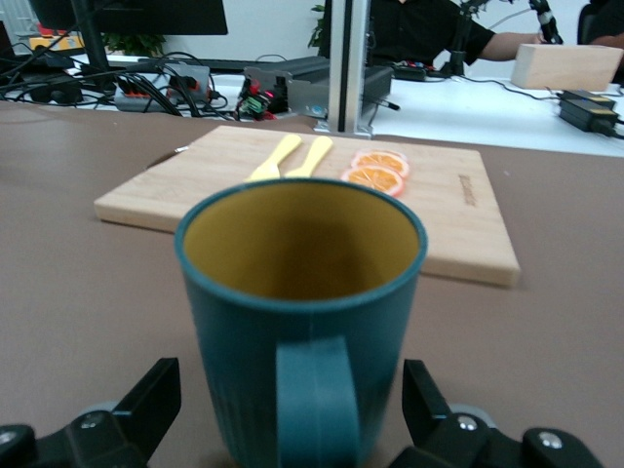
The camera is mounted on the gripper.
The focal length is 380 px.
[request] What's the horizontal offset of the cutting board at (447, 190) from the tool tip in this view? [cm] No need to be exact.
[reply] Right: 13 centimeters
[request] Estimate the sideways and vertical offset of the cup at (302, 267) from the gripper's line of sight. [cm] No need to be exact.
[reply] Right: 0 centimeters; up: 5 centimeters
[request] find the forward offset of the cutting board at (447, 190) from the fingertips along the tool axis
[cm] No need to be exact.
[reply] 19 centimeters
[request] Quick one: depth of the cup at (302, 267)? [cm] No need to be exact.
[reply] 17 centimeters
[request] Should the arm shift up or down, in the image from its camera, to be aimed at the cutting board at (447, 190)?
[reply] Up
